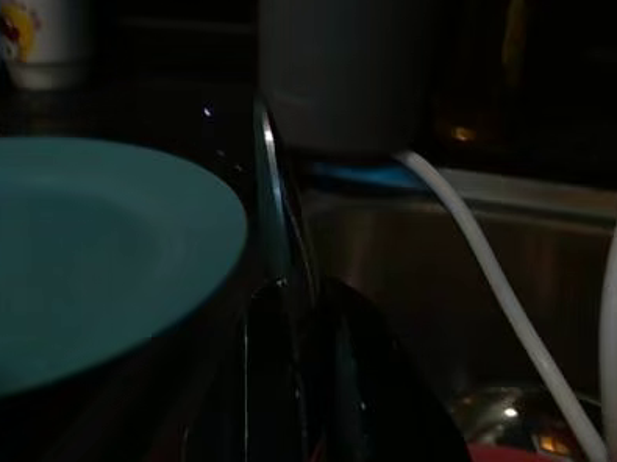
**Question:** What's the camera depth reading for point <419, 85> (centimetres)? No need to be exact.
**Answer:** The estimated depth of point <419, 85> from the camera is 39 centimetres.

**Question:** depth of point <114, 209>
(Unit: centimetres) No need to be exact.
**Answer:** The camera is separated from point <114, 209> by 28 centimetres.

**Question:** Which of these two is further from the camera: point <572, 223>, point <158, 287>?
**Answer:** Between point <572, 223> and point <158, 287>, the greater distance from the camera belongs to point <572, 223>.

